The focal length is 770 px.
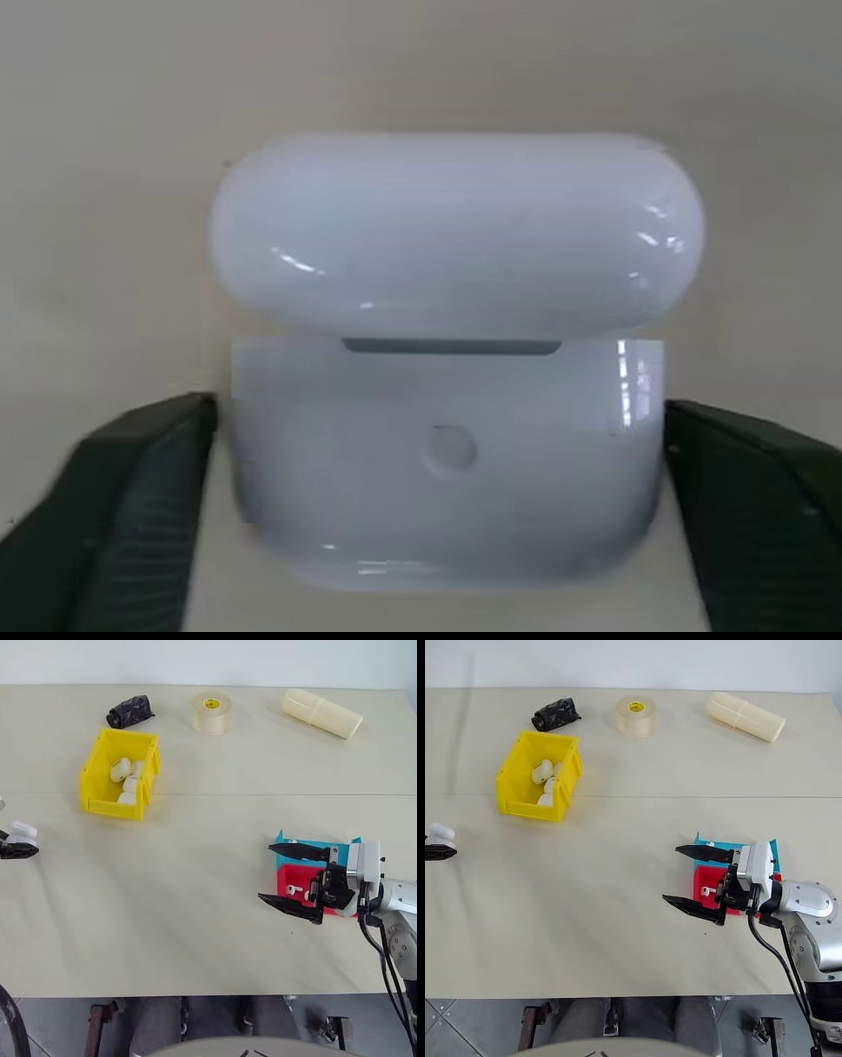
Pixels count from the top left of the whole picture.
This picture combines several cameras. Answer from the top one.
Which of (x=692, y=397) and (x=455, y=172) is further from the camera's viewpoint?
(x=692, y=397)

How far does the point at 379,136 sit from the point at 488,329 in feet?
0.074

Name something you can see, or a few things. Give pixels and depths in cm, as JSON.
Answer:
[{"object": "white case", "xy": [448, 368], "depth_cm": 8.5}]

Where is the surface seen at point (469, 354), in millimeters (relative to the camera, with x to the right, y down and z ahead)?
(5, 4, 85)

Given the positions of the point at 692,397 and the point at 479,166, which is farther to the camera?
the point at 692,397

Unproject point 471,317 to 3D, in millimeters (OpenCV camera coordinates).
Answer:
(5, 0, 78)

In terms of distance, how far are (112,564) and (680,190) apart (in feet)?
0.207

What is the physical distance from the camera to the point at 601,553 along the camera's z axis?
0.087 m

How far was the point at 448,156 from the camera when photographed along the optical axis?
0.076 meters

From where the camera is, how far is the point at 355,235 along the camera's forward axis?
0.242ft

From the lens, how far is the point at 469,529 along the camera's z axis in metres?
0.086

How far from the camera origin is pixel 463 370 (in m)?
0.085

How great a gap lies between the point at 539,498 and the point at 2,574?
0.054 meters

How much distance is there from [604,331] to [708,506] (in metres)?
0.025

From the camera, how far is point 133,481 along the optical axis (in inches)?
2.73

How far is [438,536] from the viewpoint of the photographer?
86mm

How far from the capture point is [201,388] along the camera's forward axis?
103 millimetres
